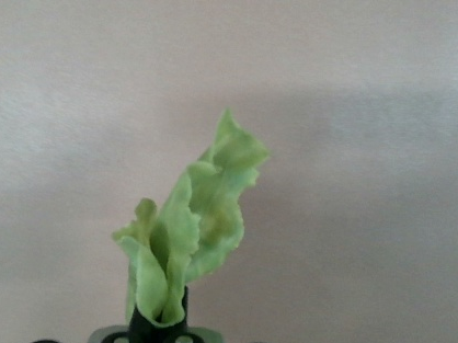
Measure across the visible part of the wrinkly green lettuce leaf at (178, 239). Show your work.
Physical size ≈ 7.1 cm
Edge pixels: (127, 301), (260, 141)
Size in pixels = √((260 - 127)² + (301 - 141)²) = 208 px
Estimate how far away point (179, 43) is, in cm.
25.6
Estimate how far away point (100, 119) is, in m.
0.259
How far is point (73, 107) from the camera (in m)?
0.258
